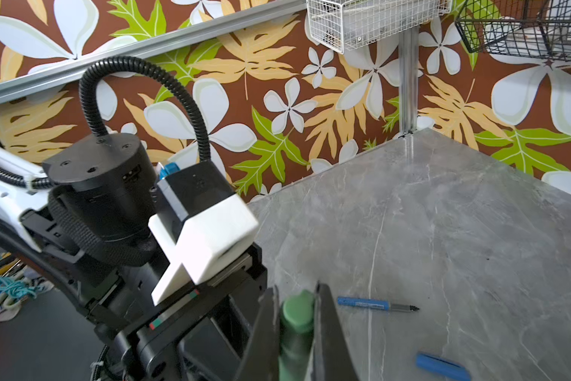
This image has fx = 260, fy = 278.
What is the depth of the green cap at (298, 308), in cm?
7.3
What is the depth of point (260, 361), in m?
0.063
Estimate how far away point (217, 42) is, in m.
0.559
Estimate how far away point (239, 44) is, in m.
0.576
